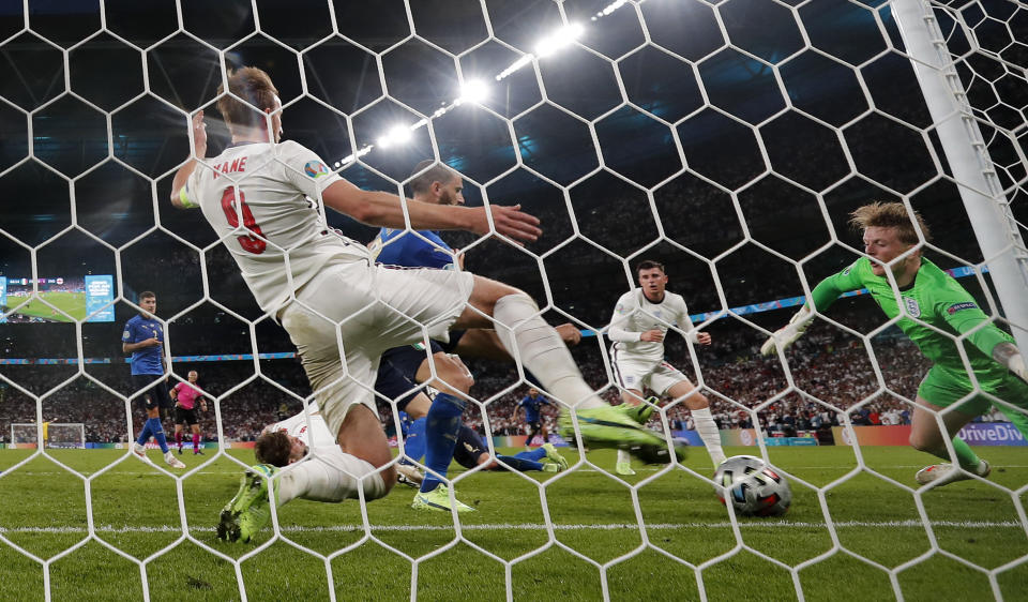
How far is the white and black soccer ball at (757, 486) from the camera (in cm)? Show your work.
Endpoints: (715, 487), (790, 487)
Actual size ≈ 27.8 cm
Size in pixels = 790 − 715 = 75 px
Focal length ≈ 620 px
Depth = focal length × actual size ÷ size in pixels = 620 × 27.8 ÷ 75 = 229.8 cm
